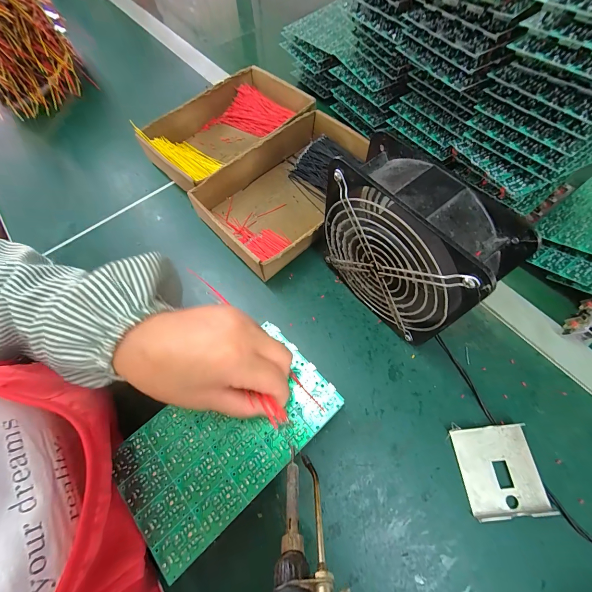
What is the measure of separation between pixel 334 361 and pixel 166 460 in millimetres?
176

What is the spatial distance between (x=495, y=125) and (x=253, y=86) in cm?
37.0

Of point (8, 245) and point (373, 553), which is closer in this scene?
point (373, 553)

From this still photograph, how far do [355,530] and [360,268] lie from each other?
23.0 cm

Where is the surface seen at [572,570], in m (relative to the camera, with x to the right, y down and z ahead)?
(0.218, 0.217, 0.222)

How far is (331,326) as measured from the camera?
316 mm

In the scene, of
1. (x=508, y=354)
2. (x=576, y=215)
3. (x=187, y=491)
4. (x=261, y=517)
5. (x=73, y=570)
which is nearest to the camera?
(x=73, y=570)

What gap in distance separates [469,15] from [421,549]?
484 millimetres

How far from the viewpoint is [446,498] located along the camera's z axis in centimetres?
24.6

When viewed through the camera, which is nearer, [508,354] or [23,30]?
[508,354]

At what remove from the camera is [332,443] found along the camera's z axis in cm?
26.7

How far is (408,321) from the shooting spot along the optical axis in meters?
0.27

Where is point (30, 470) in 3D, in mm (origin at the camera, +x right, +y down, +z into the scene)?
(-177, 116, 186)

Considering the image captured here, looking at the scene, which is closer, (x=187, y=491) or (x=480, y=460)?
(x=187, y=491)

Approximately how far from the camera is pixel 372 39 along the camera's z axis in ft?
1.20

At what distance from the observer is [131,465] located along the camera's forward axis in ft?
0.75

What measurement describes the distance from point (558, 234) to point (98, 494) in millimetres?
504

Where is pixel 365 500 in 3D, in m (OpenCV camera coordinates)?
(0.062, 0.180, 0.247)

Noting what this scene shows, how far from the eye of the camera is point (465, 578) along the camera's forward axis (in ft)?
0.73

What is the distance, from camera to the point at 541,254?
334mm

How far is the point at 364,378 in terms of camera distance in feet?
0.95

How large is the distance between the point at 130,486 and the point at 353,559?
0.19 meters

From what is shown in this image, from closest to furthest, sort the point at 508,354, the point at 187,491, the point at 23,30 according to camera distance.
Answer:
the point at 187,491
the point at 508,354
the point at 23,30
